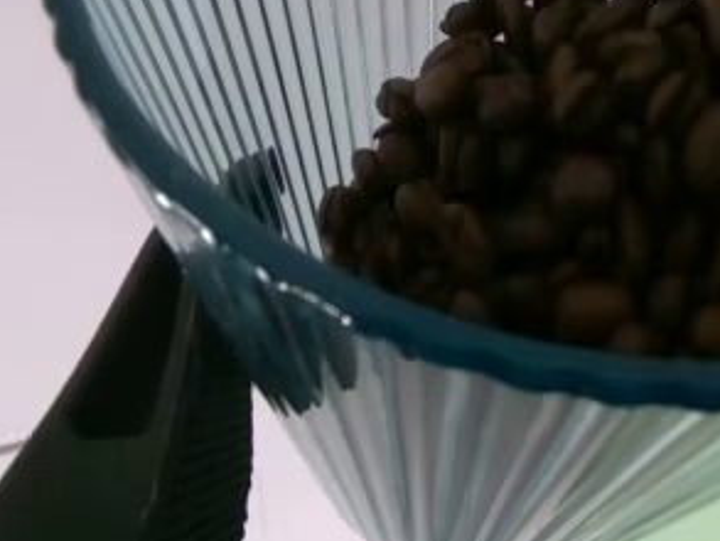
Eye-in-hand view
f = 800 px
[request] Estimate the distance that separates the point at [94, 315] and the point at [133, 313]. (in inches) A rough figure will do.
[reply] 13 in
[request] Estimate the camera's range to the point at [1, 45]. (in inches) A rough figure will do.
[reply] 13 in
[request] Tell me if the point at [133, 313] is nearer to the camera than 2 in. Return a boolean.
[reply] false
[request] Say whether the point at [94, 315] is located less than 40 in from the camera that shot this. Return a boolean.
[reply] true
